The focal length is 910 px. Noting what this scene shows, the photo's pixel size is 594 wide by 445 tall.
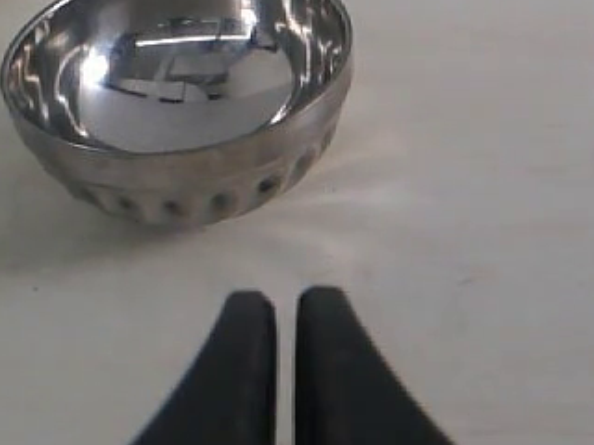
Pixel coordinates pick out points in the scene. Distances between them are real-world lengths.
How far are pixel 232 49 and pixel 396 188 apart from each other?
89 millimetres

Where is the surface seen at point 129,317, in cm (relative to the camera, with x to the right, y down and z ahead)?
(-6.1, 3.4, 34.0)

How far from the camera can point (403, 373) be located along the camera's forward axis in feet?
1.031

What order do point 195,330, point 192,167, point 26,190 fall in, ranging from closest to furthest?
point 192,167
point 195,330
point 26,190

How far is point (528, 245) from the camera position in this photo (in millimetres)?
351

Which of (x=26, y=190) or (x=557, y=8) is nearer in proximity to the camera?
(x=26, y=190)

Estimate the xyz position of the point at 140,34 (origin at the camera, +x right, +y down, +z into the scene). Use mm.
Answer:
(-67, -80, 381)

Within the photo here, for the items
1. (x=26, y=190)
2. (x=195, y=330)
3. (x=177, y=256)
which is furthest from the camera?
(x=26, y=190)

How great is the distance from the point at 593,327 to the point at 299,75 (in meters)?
0.142

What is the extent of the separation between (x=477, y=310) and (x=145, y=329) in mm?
119

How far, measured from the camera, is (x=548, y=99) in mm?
412

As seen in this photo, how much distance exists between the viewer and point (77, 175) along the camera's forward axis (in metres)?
0.314

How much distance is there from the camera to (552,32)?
45.1 centimetres

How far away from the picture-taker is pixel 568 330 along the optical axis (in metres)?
0.322

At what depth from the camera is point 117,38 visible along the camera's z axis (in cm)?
37.8

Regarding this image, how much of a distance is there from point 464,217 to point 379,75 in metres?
0.103

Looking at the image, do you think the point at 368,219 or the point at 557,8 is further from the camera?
the point at 557,8

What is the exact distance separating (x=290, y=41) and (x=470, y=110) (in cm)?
9.6

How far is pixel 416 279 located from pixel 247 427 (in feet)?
0.861

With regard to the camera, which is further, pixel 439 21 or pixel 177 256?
pixel 439 21

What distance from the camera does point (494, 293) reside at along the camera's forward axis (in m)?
0.335

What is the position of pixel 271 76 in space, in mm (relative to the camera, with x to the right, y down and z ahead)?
(-10, -59, 365)

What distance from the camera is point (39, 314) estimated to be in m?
0.344
